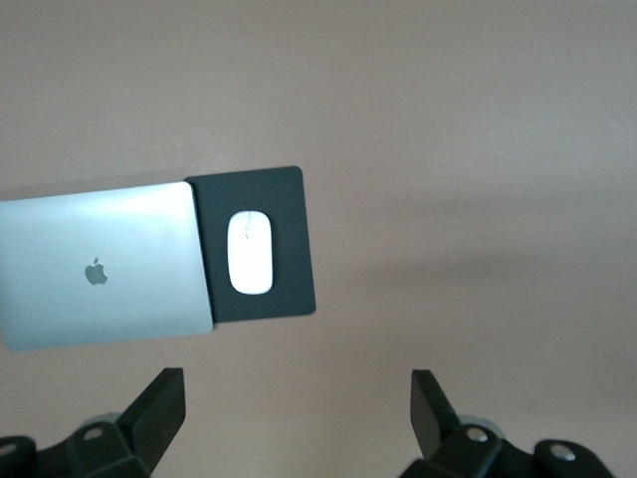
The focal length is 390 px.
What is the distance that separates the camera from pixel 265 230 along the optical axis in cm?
51.4

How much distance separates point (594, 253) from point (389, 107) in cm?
35.1

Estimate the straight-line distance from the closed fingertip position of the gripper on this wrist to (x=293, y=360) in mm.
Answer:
409

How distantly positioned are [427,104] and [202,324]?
1.399ft

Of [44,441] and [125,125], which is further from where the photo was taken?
[44,441]

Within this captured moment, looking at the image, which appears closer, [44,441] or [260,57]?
[260,57]

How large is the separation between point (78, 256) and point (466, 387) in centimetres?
57.9

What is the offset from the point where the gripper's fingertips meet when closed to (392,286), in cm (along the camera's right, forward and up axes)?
(11.0, 37.6, 0.2)

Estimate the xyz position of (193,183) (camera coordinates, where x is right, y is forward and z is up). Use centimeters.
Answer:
(-17.2, 51.8, 8.0)

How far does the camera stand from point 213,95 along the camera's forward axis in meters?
0.501

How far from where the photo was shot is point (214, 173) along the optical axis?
1.696 ft

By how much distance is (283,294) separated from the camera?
542 millimetres

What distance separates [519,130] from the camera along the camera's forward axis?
50.9 centimetres

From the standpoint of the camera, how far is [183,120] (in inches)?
19.92

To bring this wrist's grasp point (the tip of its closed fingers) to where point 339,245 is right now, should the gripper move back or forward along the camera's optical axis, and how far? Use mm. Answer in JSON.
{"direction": "forward", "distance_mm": 368}

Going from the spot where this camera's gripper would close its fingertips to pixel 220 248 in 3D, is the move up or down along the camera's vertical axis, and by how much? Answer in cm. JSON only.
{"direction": "up", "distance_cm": 5.5}

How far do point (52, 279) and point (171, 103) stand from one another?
292 mm

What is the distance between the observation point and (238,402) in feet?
1.861

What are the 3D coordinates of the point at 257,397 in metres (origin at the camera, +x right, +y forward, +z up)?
(-0.095, 0.566, -0.227)

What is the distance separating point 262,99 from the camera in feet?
1.647

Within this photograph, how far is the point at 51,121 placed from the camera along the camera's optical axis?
0.506 m

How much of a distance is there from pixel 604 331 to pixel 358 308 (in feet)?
1.172

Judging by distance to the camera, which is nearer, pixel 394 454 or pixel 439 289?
pixel 439 289

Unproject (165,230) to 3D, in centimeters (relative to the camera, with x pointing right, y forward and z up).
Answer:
(-20.9, 51.6, 1.7)

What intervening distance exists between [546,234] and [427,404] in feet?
1.621
